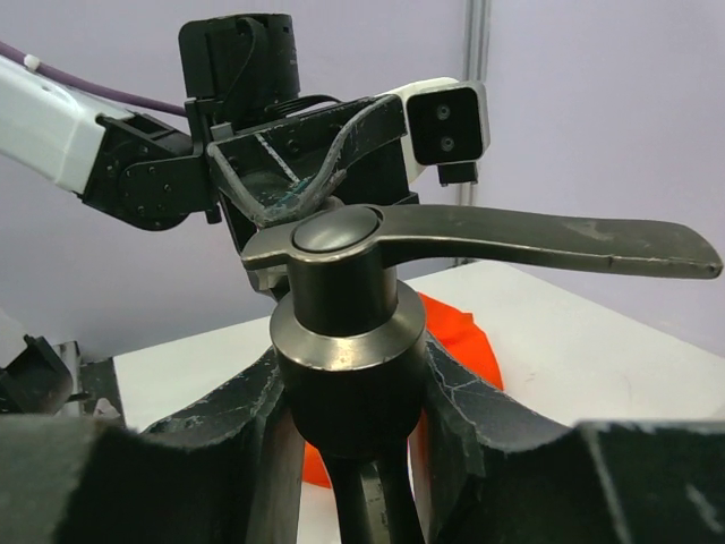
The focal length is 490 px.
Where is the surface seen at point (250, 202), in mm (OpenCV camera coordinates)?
(-42, -26, 186)

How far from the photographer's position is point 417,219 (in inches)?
3.19

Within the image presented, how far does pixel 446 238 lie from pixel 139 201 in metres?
0.277

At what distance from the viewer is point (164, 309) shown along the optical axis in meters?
0.760

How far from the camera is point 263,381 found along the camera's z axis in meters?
0.099

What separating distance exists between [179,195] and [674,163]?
0.641 m

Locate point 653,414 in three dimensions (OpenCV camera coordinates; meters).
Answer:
(0.324, 0.159, 0.542)

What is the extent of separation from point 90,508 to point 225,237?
771 mm

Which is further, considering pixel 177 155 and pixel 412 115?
pixel 177 155

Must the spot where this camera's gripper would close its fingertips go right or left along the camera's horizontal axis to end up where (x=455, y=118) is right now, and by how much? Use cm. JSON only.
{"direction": "right", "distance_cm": 5.4}

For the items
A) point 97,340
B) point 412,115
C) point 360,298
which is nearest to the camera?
point 360,298

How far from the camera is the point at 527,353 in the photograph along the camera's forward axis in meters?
0.663

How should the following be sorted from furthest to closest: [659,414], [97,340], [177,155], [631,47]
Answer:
[97,340] > [631,47] > [659,414] > [177,155]

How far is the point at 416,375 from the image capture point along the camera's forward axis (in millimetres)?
82

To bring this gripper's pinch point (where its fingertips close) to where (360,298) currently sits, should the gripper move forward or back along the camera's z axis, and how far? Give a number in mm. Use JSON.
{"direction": "back", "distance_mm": 72}

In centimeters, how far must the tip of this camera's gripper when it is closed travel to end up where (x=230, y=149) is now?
11.7

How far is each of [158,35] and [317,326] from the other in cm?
68.8

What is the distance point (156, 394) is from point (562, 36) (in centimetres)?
77.3

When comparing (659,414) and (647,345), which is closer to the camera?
(659,414)

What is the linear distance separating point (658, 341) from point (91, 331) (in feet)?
2.679

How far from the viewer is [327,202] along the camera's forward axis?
0.194 metres

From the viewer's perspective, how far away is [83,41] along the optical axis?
0.597 m

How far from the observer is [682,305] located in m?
0.680

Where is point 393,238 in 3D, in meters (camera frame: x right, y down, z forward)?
(0.005, -0.005, 0.077)

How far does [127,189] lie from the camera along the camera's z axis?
303 millimetres

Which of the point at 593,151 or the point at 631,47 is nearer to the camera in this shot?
the point at 631,47

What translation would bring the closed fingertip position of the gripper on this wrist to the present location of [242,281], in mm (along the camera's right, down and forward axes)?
(-196, -1, 662)
